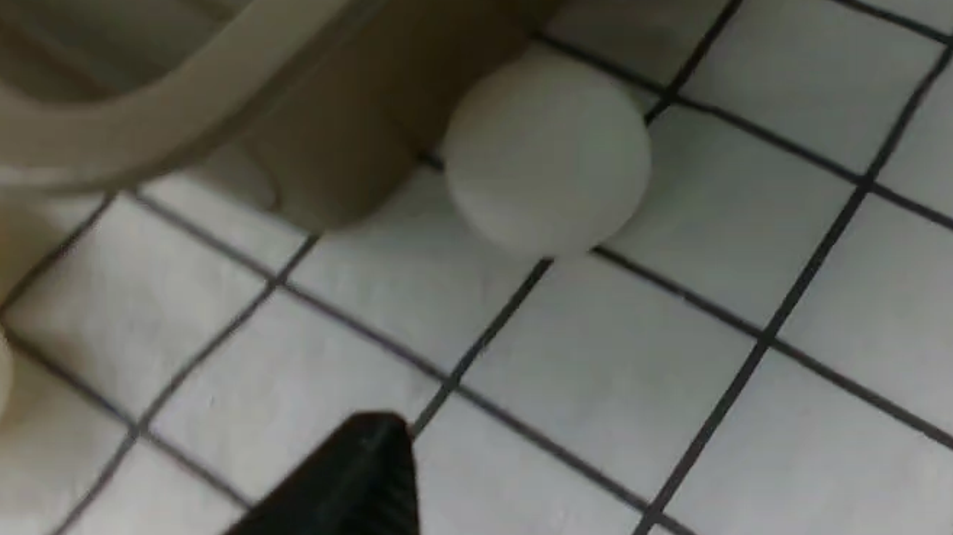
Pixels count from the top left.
Side to side, the width of the plain ball at (549,131) is about 42 millimeters.
